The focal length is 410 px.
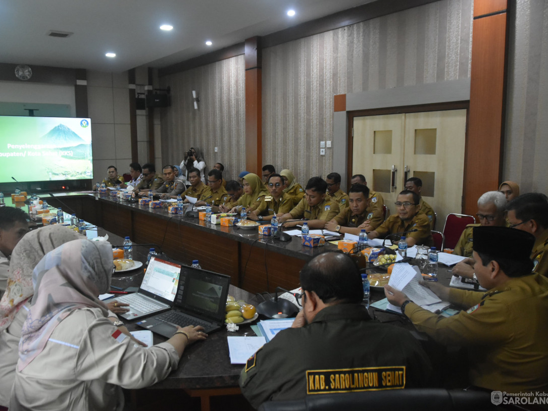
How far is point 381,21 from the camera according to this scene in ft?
16.8

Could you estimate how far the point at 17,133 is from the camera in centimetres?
794

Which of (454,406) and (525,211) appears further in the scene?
(525,211)

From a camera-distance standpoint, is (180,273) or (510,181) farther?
(510,181)

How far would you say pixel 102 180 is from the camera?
9.08 meters

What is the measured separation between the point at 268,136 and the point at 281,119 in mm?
425

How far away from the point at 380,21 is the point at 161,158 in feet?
20.2

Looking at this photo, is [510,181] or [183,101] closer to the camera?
[510,181]

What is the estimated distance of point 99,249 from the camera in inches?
54.6

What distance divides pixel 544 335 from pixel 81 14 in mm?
5488

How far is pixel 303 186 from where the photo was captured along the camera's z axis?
20.7 feet

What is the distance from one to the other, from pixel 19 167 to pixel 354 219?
714 cm

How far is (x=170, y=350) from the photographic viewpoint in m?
1.43

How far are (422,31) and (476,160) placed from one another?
1655 millimetres

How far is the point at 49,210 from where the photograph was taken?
4.88 meters

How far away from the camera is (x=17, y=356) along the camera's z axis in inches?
59.9

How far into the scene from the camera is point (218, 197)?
5727mm

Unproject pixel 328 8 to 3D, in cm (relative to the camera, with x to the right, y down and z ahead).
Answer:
(71, -258, 542)

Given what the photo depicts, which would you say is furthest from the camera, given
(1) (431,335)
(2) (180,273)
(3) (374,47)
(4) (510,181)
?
(3) (374,47)

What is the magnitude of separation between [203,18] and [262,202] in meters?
2.45

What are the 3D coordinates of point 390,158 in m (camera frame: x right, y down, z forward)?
(1.47, -0.59, 5.26)

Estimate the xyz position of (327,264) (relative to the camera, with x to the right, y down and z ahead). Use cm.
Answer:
(16, 18, 127)

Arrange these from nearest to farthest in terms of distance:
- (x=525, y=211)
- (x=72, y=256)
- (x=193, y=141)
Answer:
(x=72, y=256), (x=525, y=211), (x=193, y=141)
